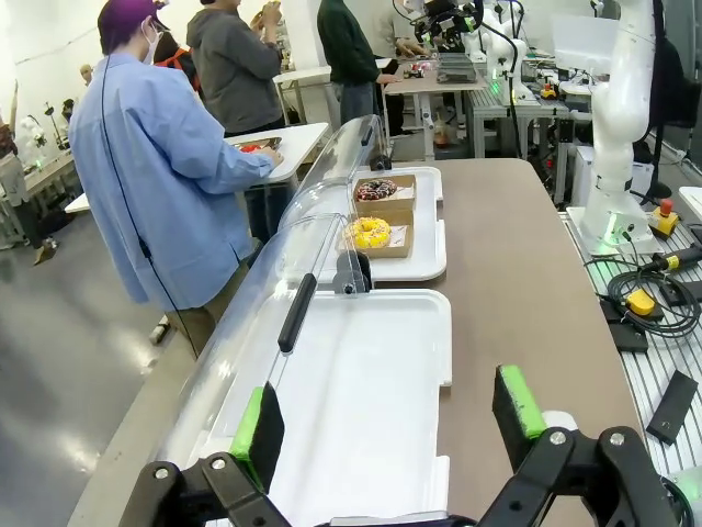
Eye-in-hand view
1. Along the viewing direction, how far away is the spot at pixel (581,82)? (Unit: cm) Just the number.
206.7
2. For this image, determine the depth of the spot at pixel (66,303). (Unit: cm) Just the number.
246.6
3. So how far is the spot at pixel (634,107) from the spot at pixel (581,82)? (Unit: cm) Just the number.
190.5
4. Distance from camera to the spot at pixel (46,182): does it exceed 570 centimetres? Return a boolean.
False
